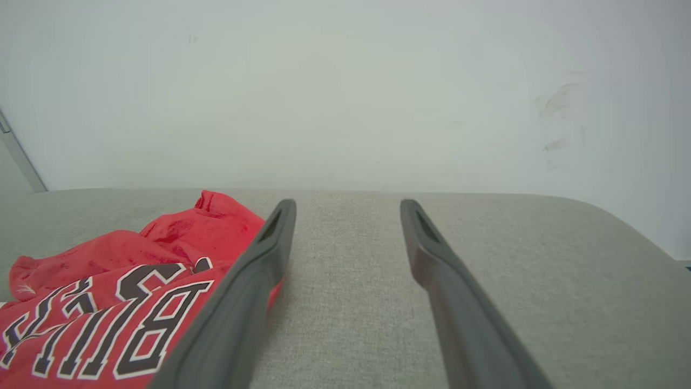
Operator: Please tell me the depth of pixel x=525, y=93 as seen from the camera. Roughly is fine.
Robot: 511 millimeters or so.
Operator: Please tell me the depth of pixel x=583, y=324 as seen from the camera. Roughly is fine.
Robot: 207 millimeters or so.
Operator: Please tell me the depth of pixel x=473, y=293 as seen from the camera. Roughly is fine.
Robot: 66 millimeters or so.
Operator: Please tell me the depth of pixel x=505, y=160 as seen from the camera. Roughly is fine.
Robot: 575 millimeters or so.
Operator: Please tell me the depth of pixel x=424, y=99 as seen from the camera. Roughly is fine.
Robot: 540 millimeters or so.
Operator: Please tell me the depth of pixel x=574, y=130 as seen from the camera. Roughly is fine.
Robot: 530 millimeters or so.
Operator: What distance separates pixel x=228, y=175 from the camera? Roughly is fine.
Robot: Looks like 674 millimeters.
